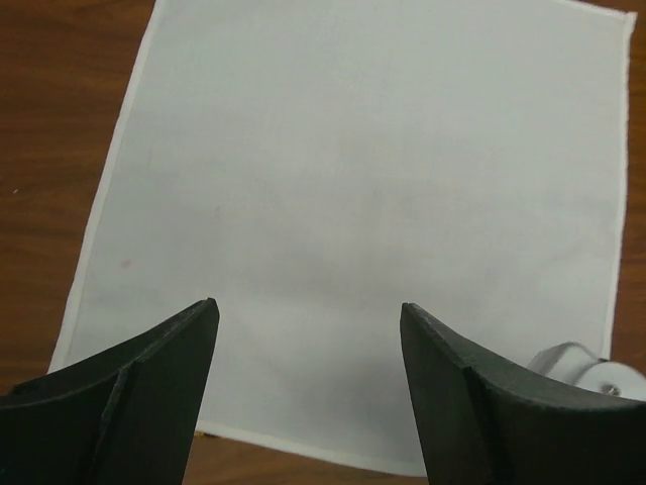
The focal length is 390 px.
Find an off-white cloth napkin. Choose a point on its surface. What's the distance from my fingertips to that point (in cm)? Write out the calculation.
Where the fingertips would meet: at (307, 310), depth ~ 14.8 cm
Off-white cloth napkin: at (324, 164), depth ~ 35.5 cm
Ahead = object depth - fingertip depth = 35.5 - 14.8 = 20.7 cm
Right of the fingertips ~ 0.4 cm
Down from the fingertips ~ -9.8 cm
Straight-line distance = sqrt(ahead**2 + right**2 + down**2) = sqrt(20.7**2 + 0.4**2 + (-9.8)**2) = 22.9 cm
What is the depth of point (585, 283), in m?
0.38
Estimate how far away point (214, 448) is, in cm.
31.1
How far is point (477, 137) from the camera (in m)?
0.38
